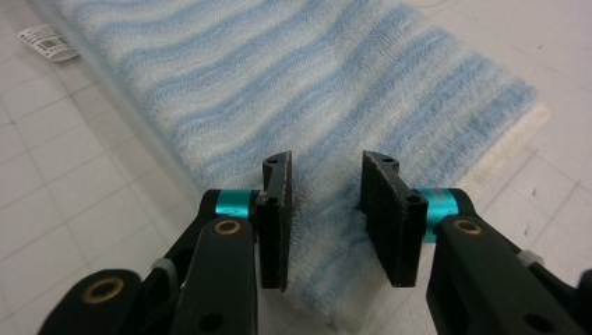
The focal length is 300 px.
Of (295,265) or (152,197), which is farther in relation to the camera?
(152,197)

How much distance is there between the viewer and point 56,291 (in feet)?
0.320

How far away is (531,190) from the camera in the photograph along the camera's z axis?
124mm

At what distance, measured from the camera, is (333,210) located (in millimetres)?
97

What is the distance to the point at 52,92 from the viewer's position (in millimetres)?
137

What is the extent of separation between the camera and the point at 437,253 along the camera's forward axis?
0.219 ft

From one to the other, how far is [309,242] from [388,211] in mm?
26

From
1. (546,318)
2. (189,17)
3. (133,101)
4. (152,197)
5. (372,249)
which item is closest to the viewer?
(546,318)

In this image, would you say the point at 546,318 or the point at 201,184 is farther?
the point at 201,184

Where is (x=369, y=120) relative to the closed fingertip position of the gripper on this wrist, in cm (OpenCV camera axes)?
(2.4, -2.7, 2.1)

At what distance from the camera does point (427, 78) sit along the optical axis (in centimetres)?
13.4

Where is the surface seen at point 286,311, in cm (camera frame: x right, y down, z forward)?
(-0.3, 4.8, 10.1)

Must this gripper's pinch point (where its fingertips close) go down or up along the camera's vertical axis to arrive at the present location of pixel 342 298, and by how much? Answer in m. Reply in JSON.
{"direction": "down", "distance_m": 0.036}

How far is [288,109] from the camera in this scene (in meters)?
0.137

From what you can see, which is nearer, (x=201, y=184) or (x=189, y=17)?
(x=201, y=184)

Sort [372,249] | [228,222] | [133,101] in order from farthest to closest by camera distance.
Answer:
[133,101], [372,249], [228,222]

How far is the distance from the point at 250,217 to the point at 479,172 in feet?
0.274

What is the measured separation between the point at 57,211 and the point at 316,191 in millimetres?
95

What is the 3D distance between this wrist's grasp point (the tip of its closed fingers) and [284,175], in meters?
0.032

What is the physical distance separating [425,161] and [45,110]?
15.9 centimetres

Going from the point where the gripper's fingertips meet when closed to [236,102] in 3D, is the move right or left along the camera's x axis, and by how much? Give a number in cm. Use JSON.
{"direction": "left", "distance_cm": 3.6}

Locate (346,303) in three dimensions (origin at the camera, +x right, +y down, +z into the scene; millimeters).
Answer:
(17, 44, 98)

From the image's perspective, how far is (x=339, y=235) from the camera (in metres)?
0.093

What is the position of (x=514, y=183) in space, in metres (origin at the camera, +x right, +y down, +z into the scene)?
(0.091, 0.007, 0.125)

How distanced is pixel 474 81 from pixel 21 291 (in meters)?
0.178

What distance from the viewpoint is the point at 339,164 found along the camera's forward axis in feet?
0.353

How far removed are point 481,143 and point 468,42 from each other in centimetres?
9.2
